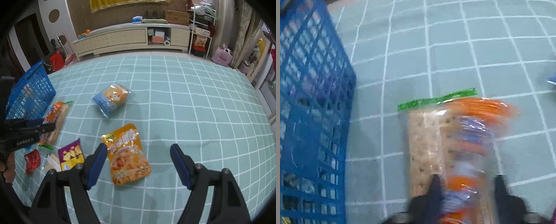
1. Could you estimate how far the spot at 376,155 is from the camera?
6.5 in.
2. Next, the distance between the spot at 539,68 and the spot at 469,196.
5.7 in.
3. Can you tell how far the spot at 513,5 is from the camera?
8.6 in.
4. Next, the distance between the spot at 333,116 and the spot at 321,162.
1.6 in.
